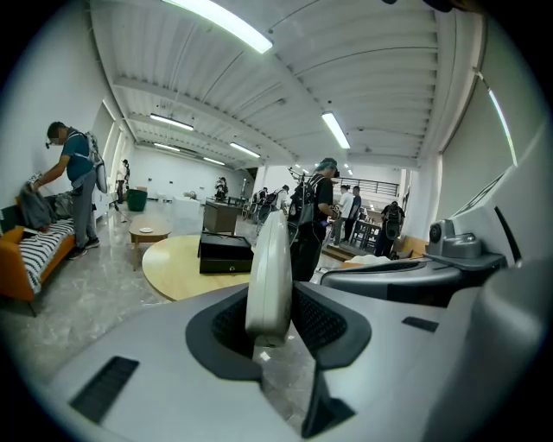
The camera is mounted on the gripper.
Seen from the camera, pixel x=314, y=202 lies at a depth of 1.29 m.
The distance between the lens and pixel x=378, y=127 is 2.01 m.
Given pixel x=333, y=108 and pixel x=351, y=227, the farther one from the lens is pixel x=351, y=227.
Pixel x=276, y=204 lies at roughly 3.55 m from the camera.
